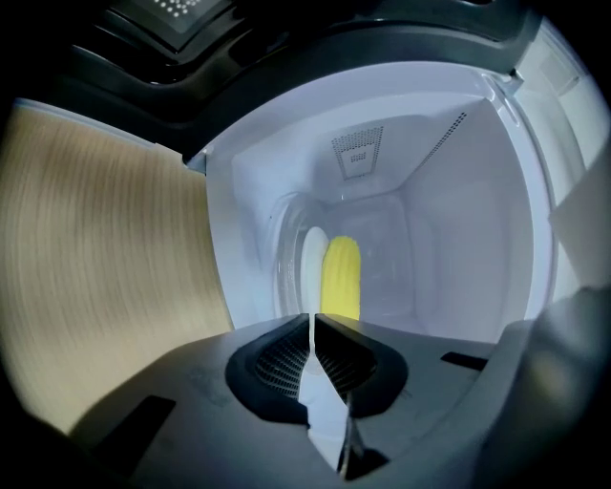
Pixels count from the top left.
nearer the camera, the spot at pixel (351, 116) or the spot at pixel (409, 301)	spot at pixel (351, 116)
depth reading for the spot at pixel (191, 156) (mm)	78
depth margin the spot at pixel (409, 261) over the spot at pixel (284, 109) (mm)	207
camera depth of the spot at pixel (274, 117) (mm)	66
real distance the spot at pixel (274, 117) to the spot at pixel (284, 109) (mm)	8
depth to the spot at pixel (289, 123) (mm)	71
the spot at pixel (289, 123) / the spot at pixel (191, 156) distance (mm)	74
